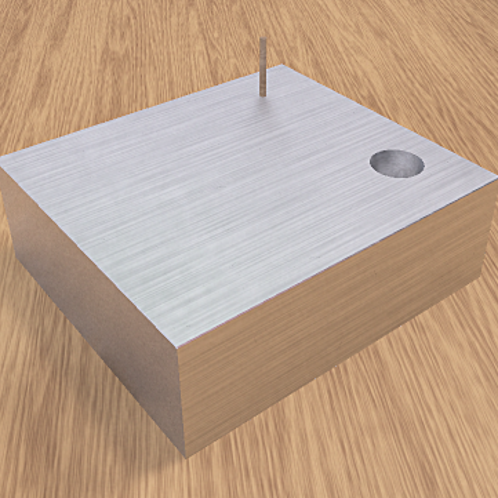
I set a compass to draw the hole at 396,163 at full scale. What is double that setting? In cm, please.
3
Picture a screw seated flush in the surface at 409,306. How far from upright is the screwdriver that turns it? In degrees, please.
90
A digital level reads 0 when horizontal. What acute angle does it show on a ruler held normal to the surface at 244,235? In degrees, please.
90
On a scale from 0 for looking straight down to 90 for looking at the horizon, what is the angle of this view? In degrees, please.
52
